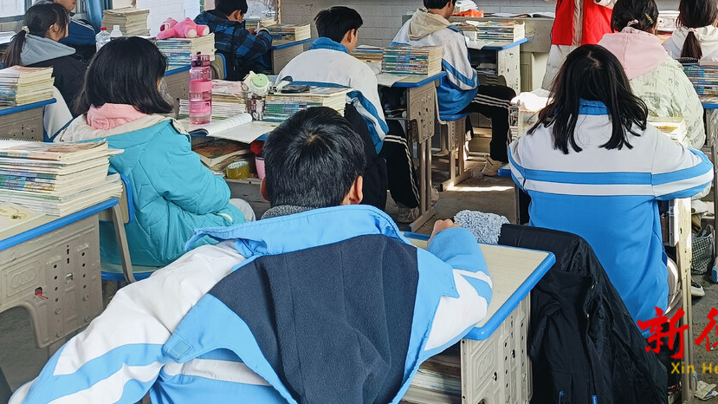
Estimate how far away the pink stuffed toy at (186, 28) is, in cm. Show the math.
Endpoints: (156, 34), (210, 32)
Actual size ~ 32.1 cm
Apparent size = sqrt((210 - 156)**2 + (34 - 32)**2) = 54 px
Focal length ~ 940 px
Depth = focal length * actual size / apparent size = 940 * 32.1 / 54 = 558.8 cm
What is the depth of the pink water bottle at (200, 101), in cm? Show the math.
Endpoints: (200, 80), (199, 124)
Actual size ~ 18.2 cm
Apparent size = sqrt((200 - 199)**2 + (124 - 80)**2) = 44 px
Depth = focal length * actual size / apparent size = 940 * 18.2 / 44 = 388.8 cm
